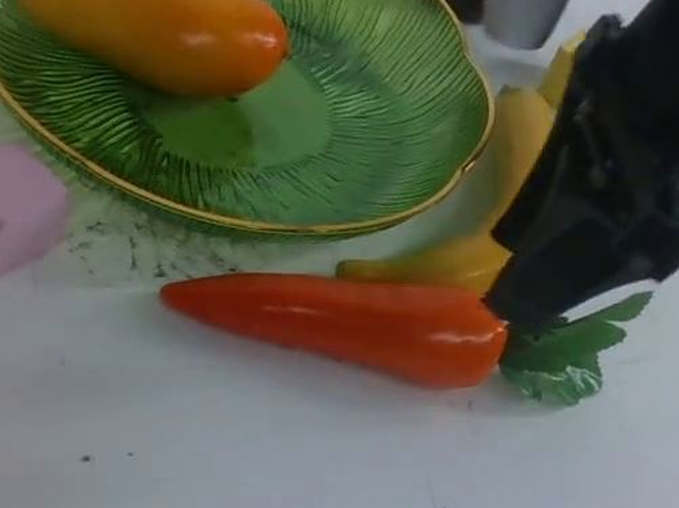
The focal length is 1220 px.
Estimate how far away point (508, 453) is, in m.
0.53
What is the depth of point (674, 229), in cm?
40.8
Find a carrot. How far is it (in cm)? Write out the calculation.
Pixel: (415, 331)
Opposite edges: (191, 317), (507, 341)
Size in pixels = sqrt((507 - 191)^2 + (341 - 317)^2) = 317 px
Actual size: about 13.1 cm
Distance = focal length * actual size / size in pixels = 1220 * 13.1 / 317 = 50.4 cm
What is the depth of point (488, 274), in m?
0.54
